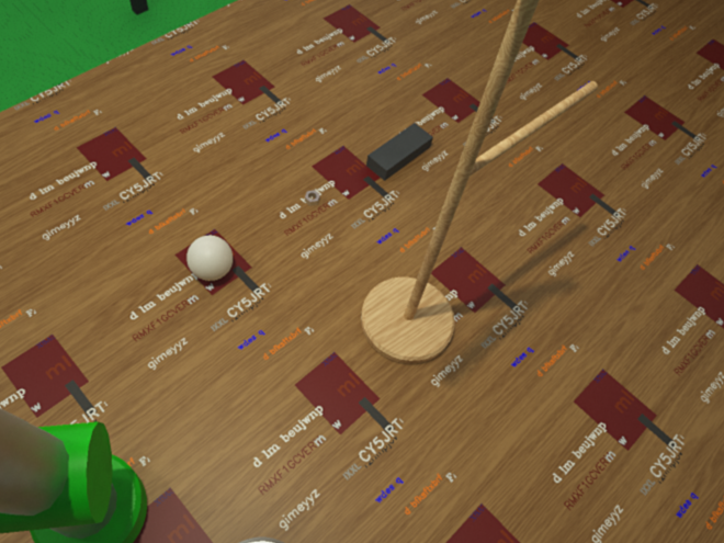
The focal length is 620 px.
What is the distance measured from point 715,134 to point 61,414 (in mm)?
898

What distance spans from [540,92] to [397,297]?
1.363 ft

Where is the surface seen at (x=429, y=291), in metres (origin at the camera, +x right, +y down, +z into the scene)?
(0.074, 0.022, 0.679)

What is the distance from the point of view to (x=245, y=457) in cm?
57.8

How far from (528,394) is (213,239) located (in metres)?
0.366

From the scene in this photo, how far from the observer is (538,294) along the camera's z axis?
70.9 cm

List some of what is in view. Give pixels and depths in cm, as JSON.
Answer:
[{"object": "block", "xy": [399, 151], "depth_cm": 77.2}, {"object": "ball", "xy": [210, 258], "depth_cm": 63.6}]

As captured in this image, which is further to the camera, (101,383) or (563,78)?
(563,78)

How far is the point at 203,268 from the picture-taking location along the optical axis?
2.092ft

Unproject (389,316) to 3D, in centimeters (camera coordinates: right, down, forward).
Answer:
(3.0, 4.8, 65.7)

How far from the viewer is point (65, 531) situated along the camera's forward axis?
0.466 meters

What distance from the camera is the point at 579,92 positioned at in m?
0.502

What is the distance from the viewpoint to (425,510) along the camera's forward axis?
572mm

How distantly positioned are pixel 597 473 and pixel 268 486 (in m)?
0.319

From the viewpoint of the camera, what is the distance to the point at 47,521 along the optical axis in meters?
0.401

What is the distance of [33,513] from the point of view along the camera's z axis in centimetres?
39.1

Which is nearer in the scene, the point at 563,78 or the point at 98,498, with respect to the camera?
the point at 98,498
